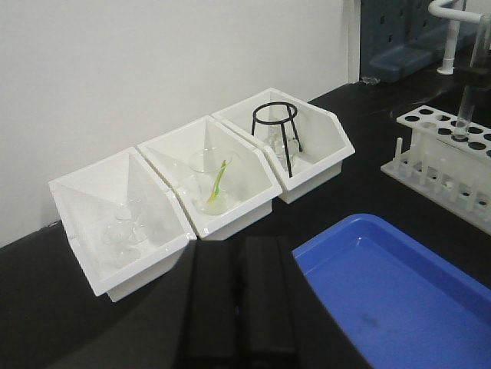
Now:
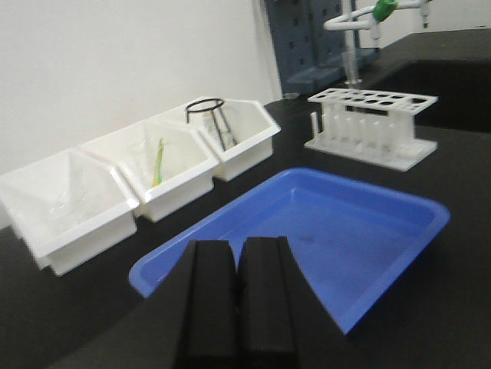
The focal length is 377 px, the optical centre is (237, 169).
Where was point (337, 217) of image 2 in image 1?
[411, 294]
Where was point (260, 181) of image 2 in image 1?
[325, 212]
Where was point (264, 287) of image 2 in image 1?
on the gripper
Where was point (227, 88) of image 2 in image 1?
[298, 71]
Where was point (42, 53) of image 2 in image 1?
[105, 44]
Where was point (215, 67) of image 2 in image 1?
[288, 48]
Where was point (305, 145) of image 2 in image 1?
[382, 168]
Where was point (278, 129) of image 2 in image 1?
[353, 151]
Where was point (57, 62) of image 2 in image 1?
[120, 53]
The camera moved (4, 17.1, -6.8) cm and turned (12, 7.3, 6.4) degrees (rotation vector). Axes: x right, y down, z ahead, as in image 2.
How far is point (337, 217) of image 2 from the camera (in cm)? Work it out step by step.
Same point in image 1: (411, 294)
Lens distortion: small
Corrected for the turn = (411, 294) rotated by (-12, -7.3, -6.4) degrees = (386, 361)
Shift in y = 361 - 217 = 144 px
Pixels from centre = 361 - 169 = 192 px
Depth = (focal length × move down - pixels from centre × move ahead) / shift = (377 × 17.1 - 192 × (-6.8)) / 144 = (6446.7 - (-1305.6)) / 144 = 7752.3 / 144 = 53.8 cm
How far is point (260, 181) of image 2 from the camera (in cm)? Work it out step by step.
Same point in image 1: (325, 212)
Lens distortion: small
Corrected for the turn = (325, 212) rotated by (-12, -7.3, -6.4) degrees = (287, 285)
Shift in y = 285 - 181 = 104 px
Pixels from centre = 285 - 169 = 116 px
Depth = (focal length × move down - pixels from centre × move ahead) / shift = (377 × 17.1 - 116 × (-6.8)) / 104 = (6446.7 - (-788.8)) / 104 = 7235.5 / 104 = 69.6 cm
